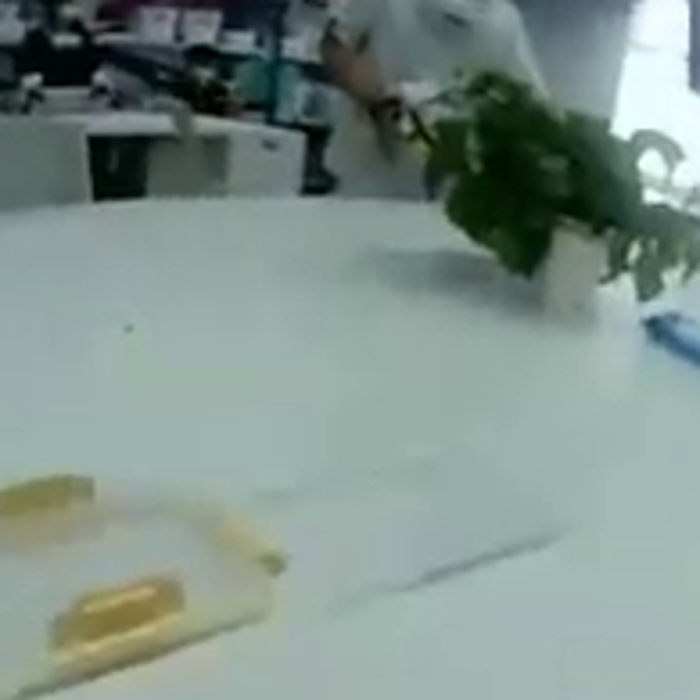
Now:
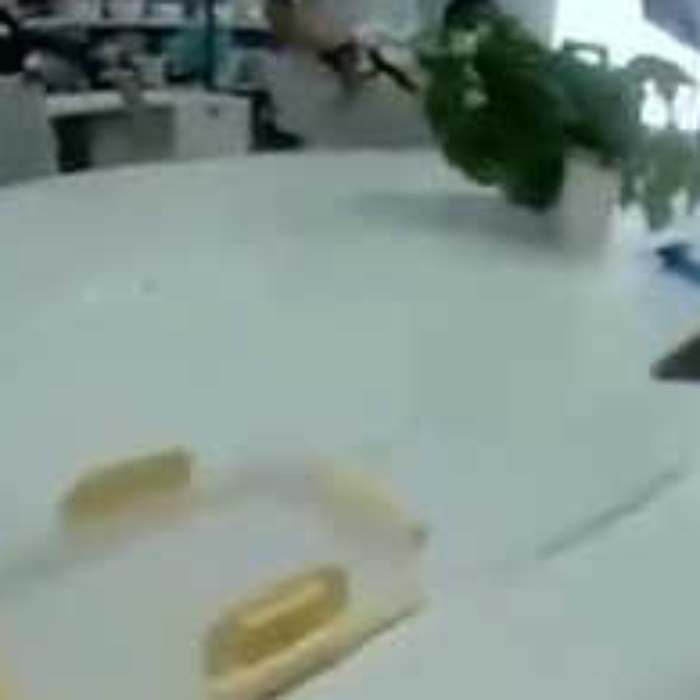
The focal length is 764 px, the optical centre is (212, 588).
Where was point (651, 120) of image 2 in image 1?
[652, 194]
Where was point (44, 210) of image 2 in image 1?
[62, 238]
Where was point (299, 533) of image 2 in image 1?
[178, 549]
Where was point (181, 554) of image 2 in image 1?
[75, 556]
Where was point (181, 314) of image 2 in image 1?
[149, 351]
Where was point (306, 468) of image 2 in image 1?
[205, 496]
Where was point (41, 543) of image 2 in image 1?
out of view
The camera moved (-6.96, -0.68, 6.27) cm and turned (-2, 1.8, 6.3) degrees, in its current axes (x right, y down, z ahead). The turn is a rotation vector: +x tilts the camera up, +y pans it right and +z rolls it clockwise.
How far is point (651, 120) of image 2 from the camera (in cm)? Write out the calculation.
Same point in image 1: (652, 194)
Lens distortion: too large to triangulate
Depth ≈ 66.8 cm
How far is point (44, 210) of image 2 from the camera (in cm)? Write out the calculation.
Same point in image 1: (62, 238)
Lens distortion: too large to triangulate
Depth ≈ 84.8 cm
